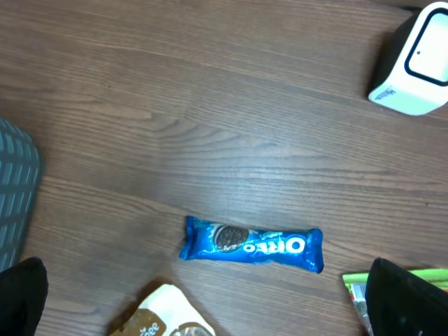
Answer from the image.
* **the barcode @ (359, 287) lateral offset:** 0.048 m to the right.
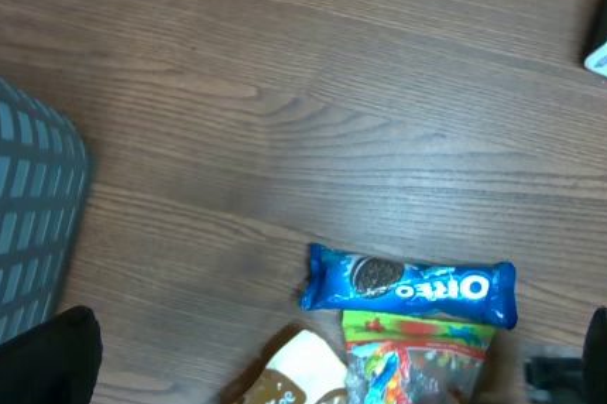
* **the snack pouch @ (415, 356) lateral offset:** 0.068 m to the right.
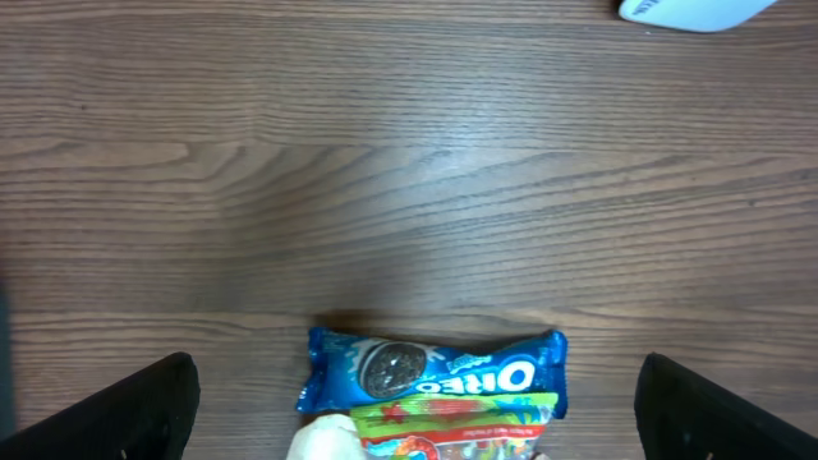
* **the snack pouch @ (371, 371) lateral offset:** 0.027 m to the left.
